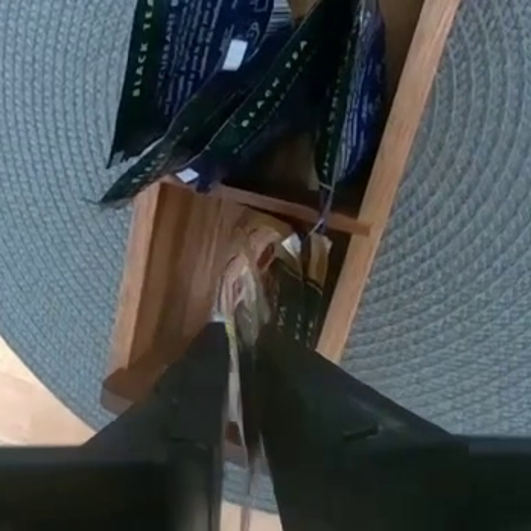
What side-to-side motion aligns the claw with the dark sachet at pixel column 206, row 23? Left 0.8 cm
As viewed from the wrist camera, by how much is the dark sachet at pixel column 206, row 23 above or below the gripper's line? Up 6.8 cm
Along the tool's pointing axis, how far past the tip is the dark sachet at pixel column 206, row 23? ~4.0 cm
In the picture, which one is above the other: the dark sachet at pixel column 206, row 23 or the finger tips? The dark sachet at pixel column 206, row 23
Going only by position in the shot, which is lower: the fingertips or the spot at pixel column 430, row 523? The spot at pixel column 430, row 523
